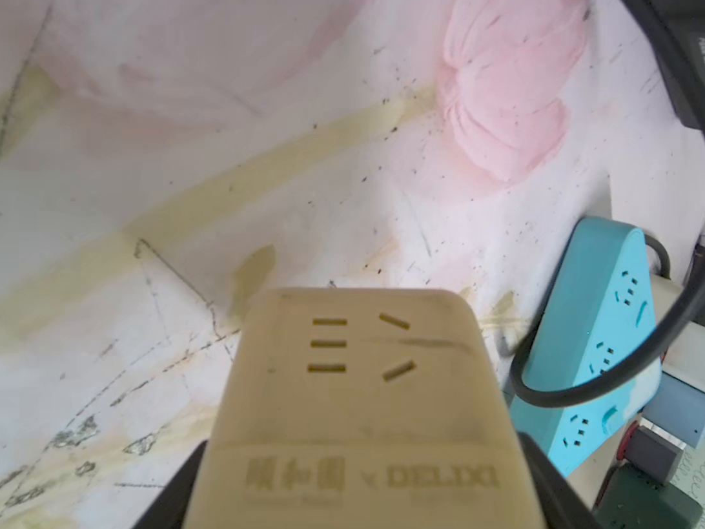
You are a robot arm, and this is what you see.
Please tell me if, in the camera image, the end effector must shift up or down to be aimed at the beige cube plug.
Up.
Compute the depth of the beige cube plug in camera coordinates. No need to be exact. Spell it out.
Seven centimetres.
